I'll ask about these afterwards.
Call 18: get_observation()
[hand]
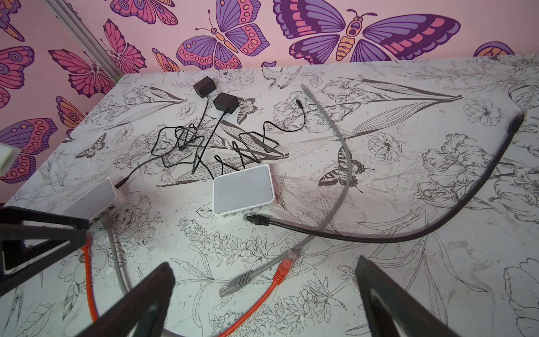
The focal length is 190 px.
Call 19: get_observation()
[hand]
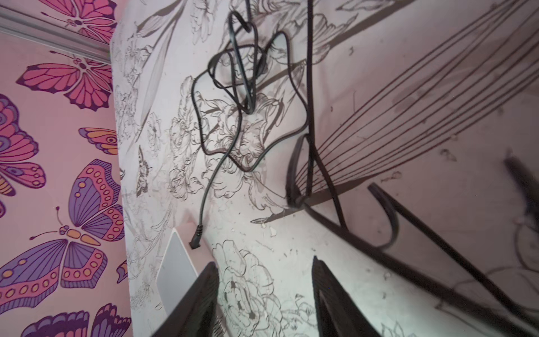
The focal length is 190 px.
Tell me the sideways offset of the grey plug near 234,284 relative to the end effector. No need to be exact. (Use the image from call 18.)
Left 4 centimeters
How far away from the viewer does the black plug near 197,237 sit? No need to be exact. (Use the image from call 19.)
About 19 centimeters
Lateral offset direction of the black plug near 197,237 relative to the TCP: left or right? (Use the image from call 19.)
Left
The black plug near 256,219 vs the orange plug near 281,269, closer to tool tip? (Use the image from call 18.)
The orange plug
